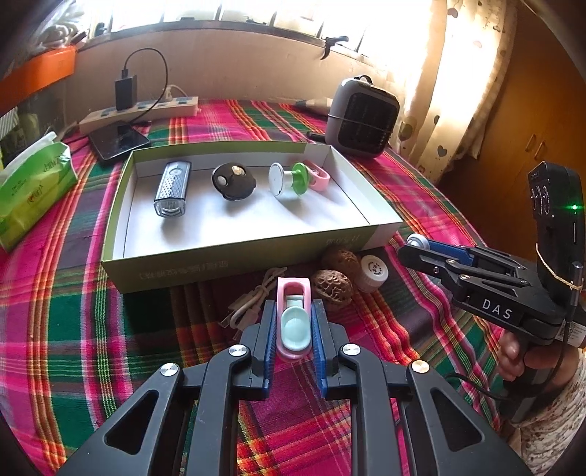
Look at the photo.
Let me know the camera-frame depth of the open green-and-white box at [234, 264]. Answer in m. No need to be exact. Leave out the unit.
0.14
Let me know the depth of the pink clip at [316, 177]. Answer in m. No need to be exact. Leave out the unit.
0.24
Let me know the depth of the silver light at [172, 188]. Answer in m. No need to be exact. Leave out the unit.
0.16
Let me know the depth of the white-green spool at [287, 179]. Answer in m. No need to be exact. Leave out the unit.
0.21
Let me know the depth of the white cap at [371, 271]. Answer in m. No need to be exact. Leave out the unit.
0.17
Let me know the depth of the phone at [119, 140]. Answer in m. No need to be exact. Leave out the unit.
0.23
